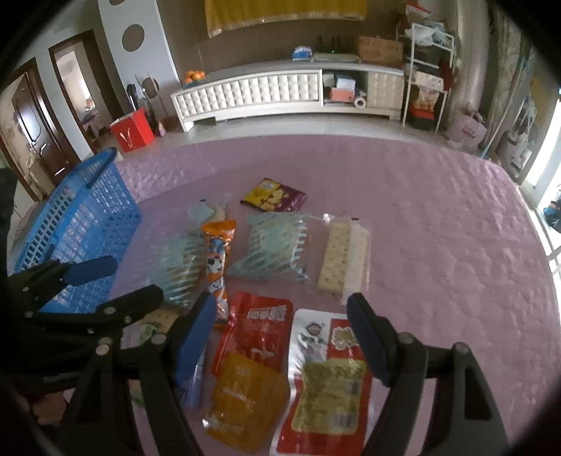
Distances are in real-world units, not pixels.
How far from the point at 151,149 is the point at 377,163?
1865mm

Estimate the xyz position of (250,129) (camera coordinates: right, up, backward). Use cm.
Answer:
(-21.4, 75.8, -134.1)

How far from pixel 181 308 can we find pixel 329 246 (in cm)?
16.9

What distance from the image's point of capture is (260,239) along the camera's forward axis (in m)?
0.211

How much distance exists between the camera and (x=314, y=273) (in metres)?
0.214

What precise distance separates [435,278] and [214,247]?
23.8 centimetres

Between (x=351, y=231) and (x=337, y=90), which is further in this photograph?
(x=337, y=90)

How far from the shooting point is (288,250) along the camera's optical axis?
0.648 feet

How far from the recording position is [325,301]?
0.195 metres

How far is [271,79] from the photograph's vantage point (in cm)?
115.5

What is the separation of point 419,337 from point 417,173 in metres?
0.250

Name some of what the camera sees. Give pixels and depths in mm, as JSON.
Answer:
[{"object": "purple-covered bench", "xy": [438, 228], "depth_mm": 220}, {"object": "orange pouch", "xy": [245, 403], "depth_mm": 143}, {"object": "red pouch", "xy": [257, 326], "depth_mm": 186}, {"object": "pale cracker sleeve", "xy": [342, 257], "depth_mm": 207}, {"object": "red-and-white pouch", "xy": [329, 386], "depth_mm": 144}, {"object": "dark yellow-and-purple packet", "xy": [274, 196], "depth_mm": 273}]

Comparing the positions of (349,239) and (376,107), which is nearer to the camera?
(349,239)

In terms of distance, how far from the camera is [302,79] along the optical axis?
3.725 ft

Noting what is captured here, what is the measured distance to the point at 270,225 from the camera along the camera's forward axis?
21.6cm

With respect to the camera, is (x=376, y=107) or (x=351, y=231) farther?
(x=376, y=107)

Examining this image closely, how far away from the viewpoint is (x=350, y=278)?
0.641ft

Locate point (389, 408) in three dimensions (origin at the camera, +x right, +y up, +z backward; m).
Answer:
(0.029, -0.046, -0.039)
